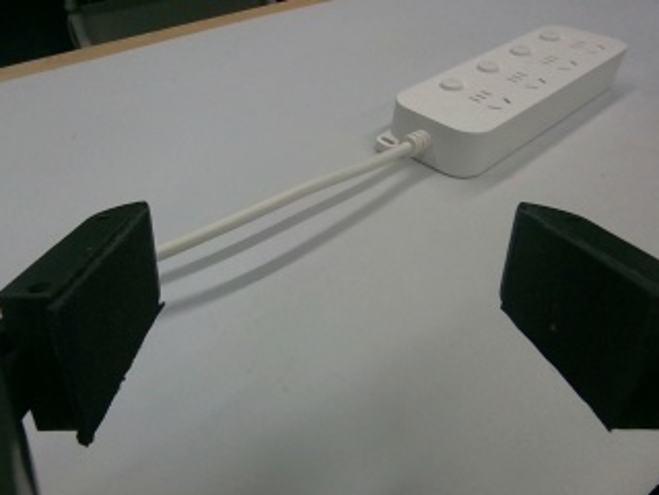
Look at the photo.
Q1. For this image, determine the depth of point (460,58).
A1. 16.6 in

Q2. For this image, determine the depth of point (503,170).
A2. 11.3 in

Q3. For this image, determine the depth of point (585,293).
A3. 3.3 in

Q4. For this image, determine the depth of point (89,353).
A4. 2.9 in

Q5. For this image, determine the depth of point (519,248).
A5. 3.9 in

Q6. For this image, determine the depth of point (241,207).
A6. 10.3 in

